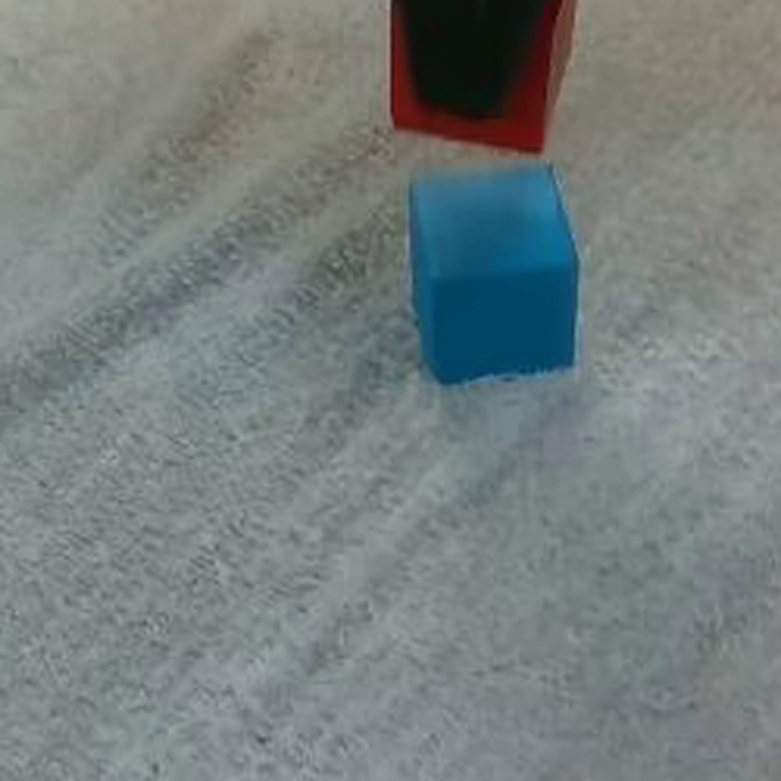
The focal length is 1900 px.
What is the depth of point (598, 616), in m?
0.42
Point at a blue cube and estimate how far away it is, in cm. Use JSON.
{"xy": [495, 260], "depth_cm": 45.5}
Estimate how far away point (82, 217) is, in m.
0.51
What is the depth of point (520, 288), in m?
0.46
